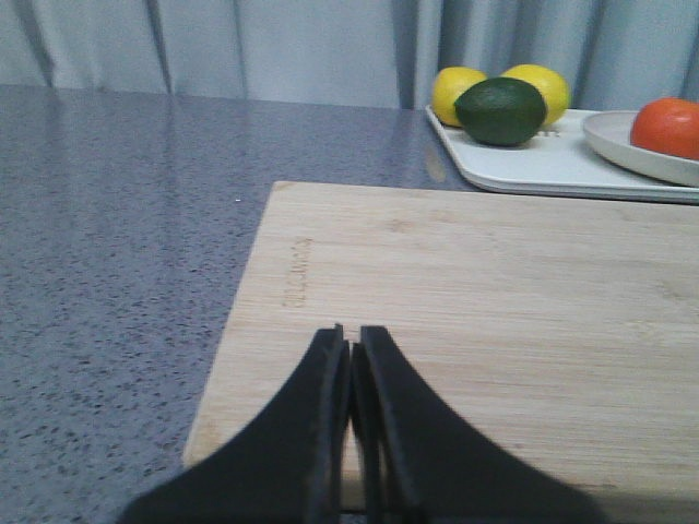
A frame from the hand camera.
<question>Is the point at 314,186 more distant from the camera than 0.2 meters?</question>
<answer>Yep</answer>
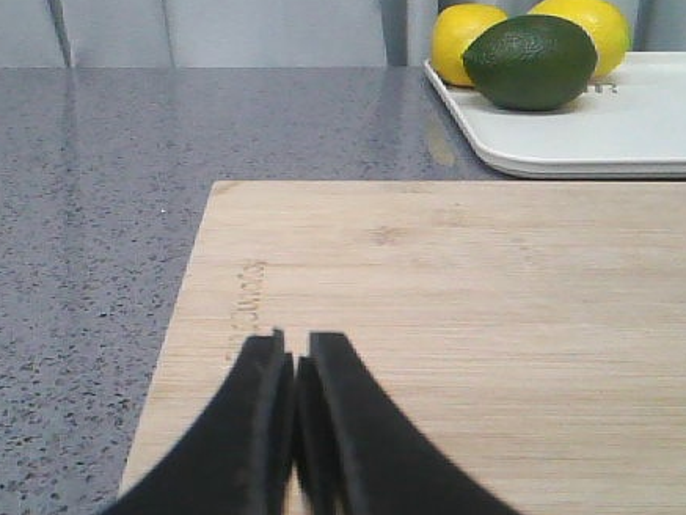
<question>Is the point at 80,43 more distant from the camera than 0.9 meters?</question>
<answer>Nope</answer>
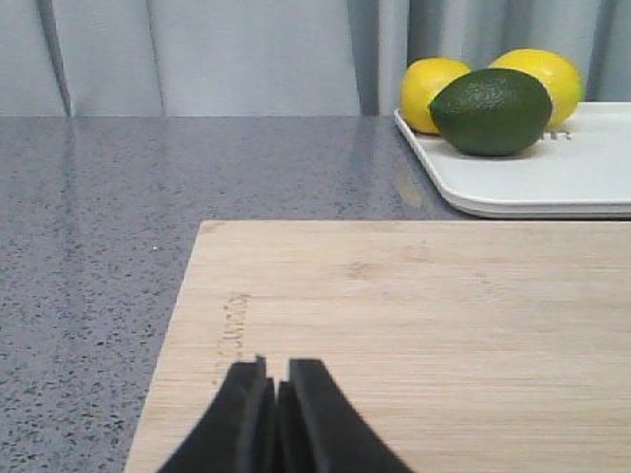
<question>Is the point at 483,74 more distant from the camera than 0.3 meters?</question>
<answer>Yep</answer>
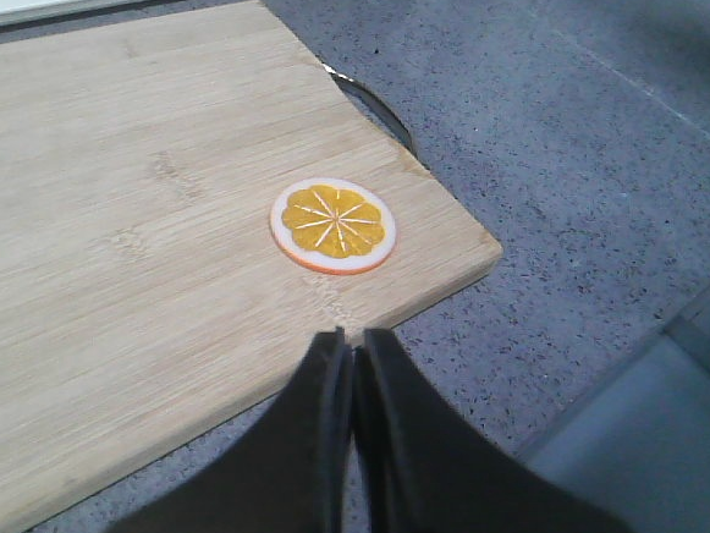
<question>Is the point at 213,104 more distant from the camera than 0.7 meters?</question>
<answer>Nope</answer>
